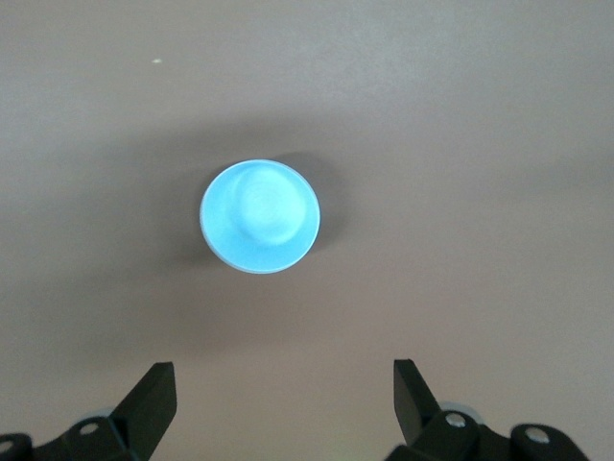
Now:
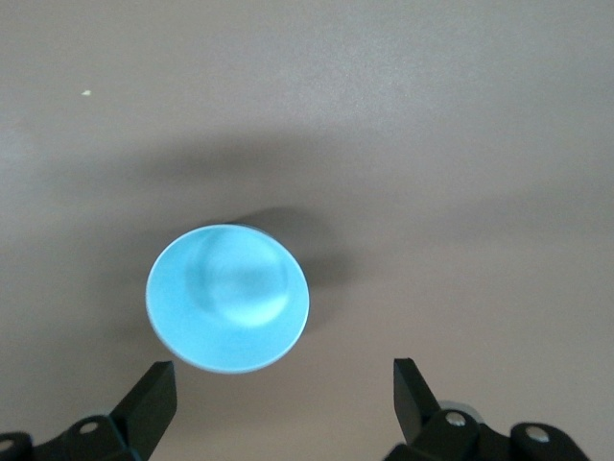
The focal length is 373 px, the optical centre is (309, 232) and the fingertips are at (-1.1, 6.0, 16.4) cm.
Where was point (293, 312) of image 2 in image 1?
[306, 231]
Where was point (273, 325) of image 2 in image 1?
[289, 242]
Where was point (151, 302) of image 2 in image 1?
[204, 217]
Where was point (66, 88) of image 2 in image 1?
[140, 57]
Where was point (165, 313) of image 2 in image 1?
[212, 228]
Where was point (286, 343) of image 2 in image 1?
[300, 251]
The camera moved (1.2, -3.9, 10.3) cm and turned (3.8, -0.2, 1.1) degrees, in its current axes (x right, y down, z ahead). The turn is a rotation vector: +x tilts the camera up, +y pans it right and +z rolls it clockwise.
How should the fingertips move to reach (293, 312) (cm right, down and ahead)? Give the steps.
In image 1: (306, 231)
Lens distortion: small
With the camera's turn undone = (306, 231) rotated by (-3.8, 0.2, -1.1) degrees = (308, 256)
Parallax in y = 256 - 312 = -56 px
Pixels from centre = 256 - 232 = 24 px
Depth = (focal length * move down - pixels from centre * move ahead) / parallax = (373 * (-3.9) - 24 * 10.3) / (-56) = (-1454.7 - 247.2) / (-56) = -1701.9 / (-56) = 30.4 cm
Right of the camera = (x - centre x) * depth / focal length = (293 - 309) * 30.4 / 373 = -1.3 cm
Down from the camera = (y - centre y) * depth / focal length = (312 - 232) * 30.4 / 373 = 6.5 cm
From the fingertips = (right, down, depth) - fingertips = (-1.3, 6.5, 30.4) - (-1.1, 6.0, 16.4) = (-0.2, 0.5, 14.0) cm
Between the fingers? no
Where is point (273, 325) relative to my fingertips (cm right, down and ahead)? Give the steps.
In image 1: (289, 242)
Lens distortion: small
With the camera's turn undone = (289, 242) rotated by (-3.8, 0.2, -1.1) degrees = (291, 267)
Parallax in y = 267 - 325 = -58 px
Pixels from centre = 267 - 232 = 35 px
Depth = (focal length * move down - pixels from centre * move ahead) / parallax = (373 * (-3.9) - 35 * 10.3) / (-58) = (-1454.7 - 360.5) / (-58) = -1815.2 / (-58) = 31.3 cm
Right of the camera = (x - centre x) * depth / focal length = (273 - 309) * 31.3 / 373 = -3.0 cm
Down from the camera = (y - centre y) * depth / focal length = (325 - 232) * 31.3 / 373 = 7.8 cm
From the fingertips = (right, down, depth) - fingertips = (-3.0, 7.8, 31.3) - (-1.1, 6.0, 16.4) = (-1.9, 1.8, 14.9) cm
Between the fingers? no
